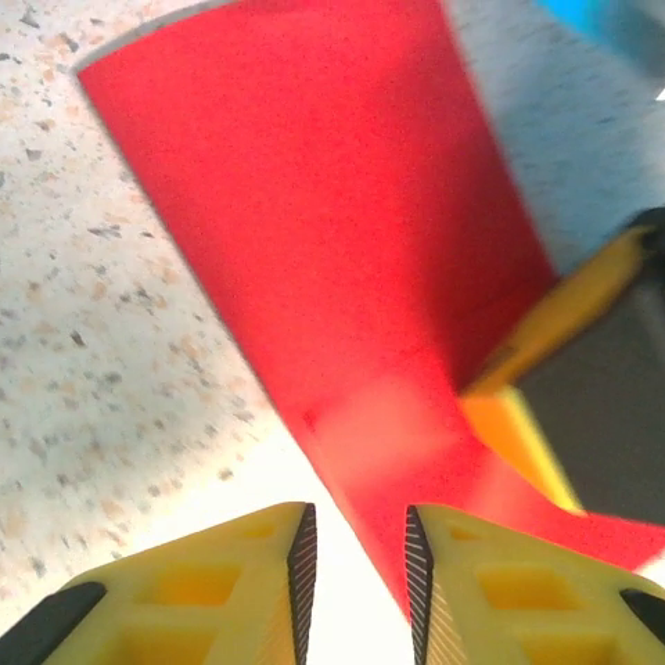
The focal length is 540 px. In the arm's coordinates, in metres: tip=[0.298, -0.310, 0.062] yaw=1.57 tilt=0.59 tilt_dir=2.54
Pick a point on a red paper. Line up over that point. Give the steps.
Red paper: at (306, 139)
Going straight down, the gripper lands at: (293, 463)
Gap right in the picture ≈ 0.003 m
Gap up in the picture ≈ 0.085 m
Picture right, in the arm's axes = (cos(yaw), sin(yaw)) = (cos(1.57), sin(1.57)) = (0.001, 1.000)
Picture up, in the arm's axes = (-sin(yaw), cos(yaw)) = (-1.000, 0.001)
Move = gap right × picture right + gap up × picture up = 0.003 × (0.001, 1.000) + 0.085 × (-1.000, 0.001) = (-0.085, 0.003) m
Target = tip + move = (0.298, -0.310) + (-0.085, 0.003) = (0.213, -0.307) m
Length of the move = √((-0.085)² + 0.003²) = 0.085 m
Lined up before moving (within 0.02 m)? 0.085 ≥ 0.02, so no
